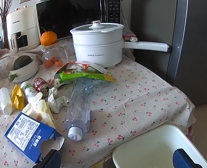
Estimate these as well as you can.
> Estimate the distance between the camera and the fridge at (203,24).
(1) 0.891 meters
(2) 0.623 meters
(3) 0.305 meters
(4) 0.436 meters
(4)
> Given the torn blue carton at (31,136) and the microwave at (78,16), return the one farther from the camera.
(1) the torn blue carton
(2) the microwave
(2)
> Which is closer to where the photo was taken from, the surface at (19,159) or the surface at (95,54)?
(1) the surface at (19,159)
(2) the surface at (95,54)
(1)
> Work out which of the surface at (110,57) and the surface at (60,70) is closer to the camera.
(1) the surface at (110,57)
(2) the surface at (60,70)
(2)
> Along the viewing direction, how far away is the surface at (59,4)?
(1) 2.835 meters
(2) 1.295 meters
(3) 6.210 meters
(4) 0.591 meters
(4)
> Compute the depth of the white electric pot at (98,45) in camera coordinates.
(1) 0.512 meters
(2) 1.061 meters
(1)
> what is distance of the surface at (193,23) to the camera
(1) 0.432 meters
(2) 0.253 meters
(1)
